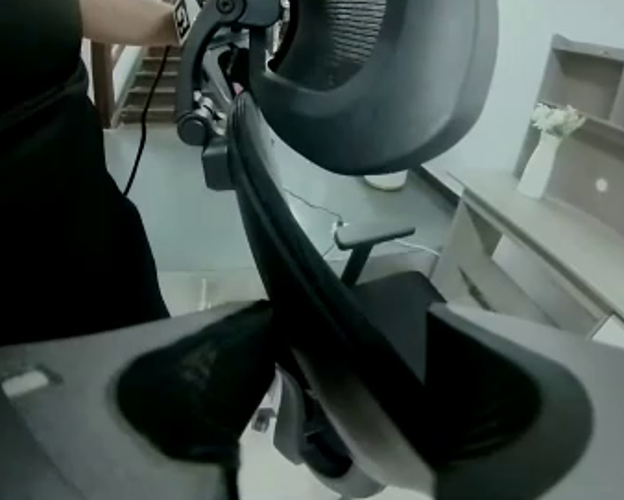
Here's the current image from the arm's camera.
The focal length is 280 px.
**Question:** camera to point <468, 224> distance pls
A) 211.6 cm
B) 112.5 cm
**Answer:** B

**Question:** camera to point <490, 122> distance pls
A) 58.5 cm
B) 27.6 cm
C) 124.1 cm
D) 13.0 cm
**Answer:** C

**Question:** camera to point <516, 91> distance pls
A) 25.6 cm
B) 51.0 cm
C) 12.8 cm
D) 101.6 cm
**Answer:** D

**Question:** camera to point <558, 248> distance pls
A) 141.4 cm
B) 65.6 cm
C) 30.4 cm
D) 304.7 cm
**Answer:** B

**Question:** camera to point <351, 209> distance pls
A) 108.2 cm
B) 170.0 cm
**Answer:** B

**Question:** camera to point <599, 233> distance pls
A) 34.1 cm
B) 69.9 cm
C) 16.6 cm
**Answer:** B

